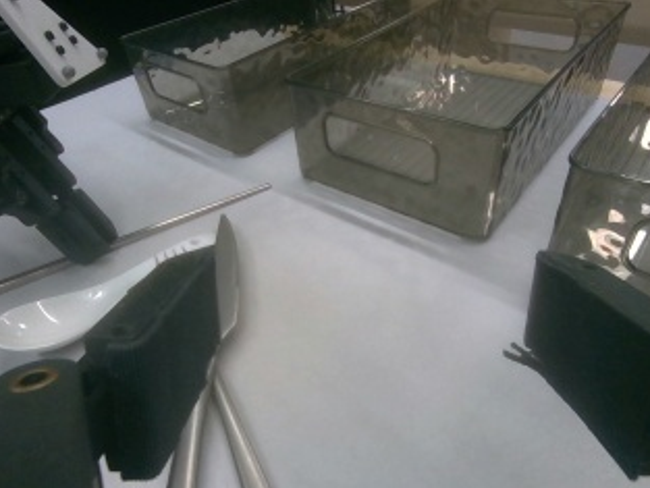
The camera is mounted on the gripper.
Depth check: is the surface at column 509, row 393 in front of the surface at column 607, row 140 from the camera's point of view? (Y/N)
Answer:
Y.
How far back from the lens is the surface at column 466, row 88? In mm, please. No need to be exact. Leave out the unit.
Answer:
441
Give me the direct distance from the surface at column 509, row 393 to the surface at column 223, row 399. In mm, please. No need to be exact. Leave out the unit.
Answer:
130
